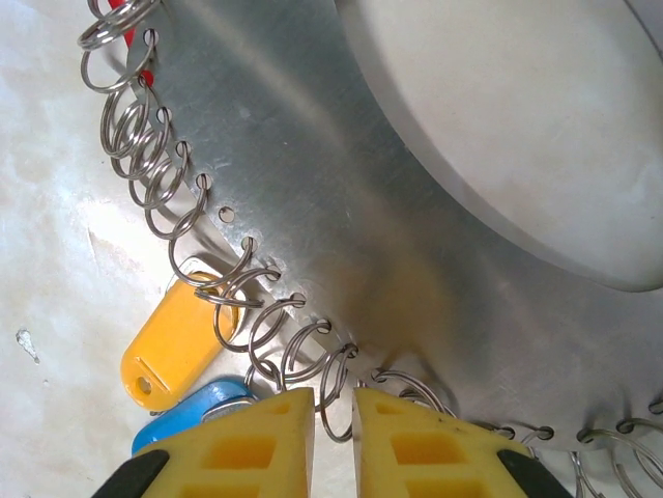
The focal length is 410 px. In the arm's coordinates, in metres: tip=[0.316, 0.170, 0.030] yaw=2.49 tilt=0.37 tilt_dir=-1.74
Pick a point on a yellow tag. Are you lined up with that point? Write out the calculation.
Yellow tag: pixel (181, 343)
Spot straight below the gripper: (346, 373)
Error right in the picture ≈ -0.047 m
Error up in the picture ≈ 0.007 m
Picture right, in the arm's axes = (cos(yaw), sin(yaw)) = (cos(2.49), sin(2.49)) = (-0.795, 0.606)
Picture up, in the arm's axes = (-sin(yaw), cos(yaw)) = (-0.606, -0.795)
Move = error right × picture right + error up × picture up = -0.047 × (-0.795, 0.606) + 0.007 × (-0.606, -0.795) = (0.033, -0.034) m
New position = tip + move = (0.316, 0.170) + (0.033, -0.034) = (0.349, 0.136) m
Length of the move = √(0.033² + (-0.034)²) = 0.047 m
Lined up (within 0.02 m)? 0.047 ≥ 0.02, so no
